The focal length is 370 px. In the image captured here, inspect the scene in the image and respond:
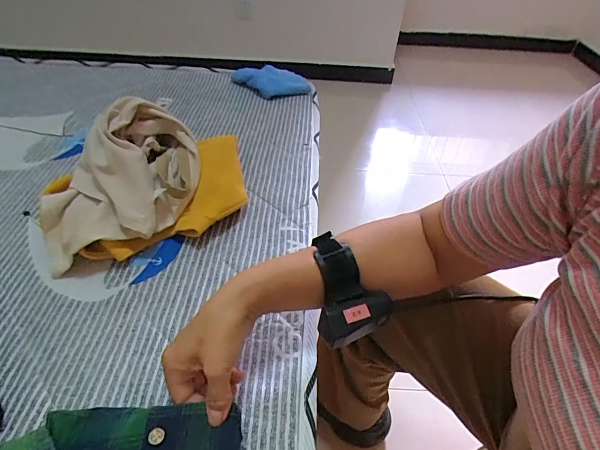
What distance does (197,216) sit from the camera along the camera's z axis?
46.4cm

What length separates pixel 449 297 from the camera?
0.39m

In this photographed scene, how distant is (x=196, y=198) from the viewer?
469mm

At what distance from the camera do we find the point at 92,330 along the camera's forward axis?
0.39 m

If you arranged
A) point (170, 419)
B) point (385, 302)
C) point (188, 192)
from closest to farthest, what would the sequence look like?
point (170, 419) < point (385, 302) < point (188, 192)

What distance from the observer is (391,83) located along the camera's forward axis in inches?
75.78

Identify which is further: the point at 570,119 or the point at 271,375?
the point at 271,375

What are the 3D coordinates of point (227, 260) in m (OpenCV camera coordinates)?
(-0.091, 0.045, 0.463)

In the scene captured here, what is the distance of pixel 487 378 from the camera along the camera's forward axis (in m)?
0.41

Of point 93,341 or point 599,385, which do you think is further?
point 93,341

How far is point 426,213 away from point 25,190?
0.57 meters

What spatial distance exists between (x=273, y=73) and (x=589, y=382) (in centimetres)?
75.5

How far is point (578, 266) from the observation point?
23.5 centimetres

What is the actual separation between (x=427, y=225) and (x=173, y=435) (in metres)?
0.29

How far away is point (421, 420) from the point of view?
0.73 metres

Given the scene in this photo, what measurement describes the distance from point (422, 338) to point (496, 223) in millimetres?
177

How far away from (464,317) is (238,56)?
1.99m

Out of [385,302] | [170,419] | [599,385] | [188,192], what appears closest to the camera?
[599,385]

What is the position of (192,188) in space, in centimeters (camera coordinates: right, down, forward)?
(-13.5, -4.6, 46.4)

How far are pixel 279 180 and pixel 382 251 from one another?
10.46 inches

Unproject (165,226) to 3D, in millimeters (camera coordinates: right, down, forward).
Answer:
(-173, 2, 475)

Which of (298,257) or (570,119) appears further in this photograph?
(298,257)

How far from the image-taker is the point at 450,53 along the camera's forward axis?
240.3cm
